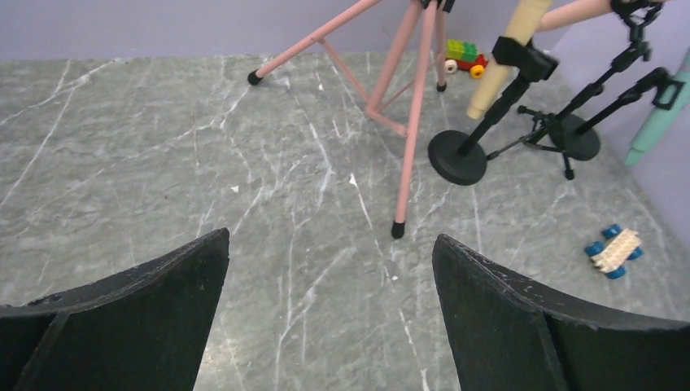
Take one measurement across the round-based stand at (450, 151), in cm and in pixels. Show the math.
True size ~ 10.8 cm
Edge pixels: (435, 136), (480, 180)
Size in pixels = sqrt((480 - 435)**2 + (180 - 136)**2) = 63 px
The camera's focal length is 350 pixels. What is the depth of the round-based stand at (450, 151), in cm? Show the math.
Distance = focal length * true size / size in pixels = 350 * 10.8 / 63 = 60.0 cm
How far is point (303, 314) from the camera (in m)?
0.44
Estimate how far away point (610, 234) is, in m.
0.61
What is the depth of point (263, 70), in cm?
56.8
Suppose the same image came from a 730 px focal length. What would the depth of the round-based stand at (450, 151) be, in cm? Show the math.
Distance = focal length * true size / size in pixels = 730 * 10.8 / 63 = 125.1 cm
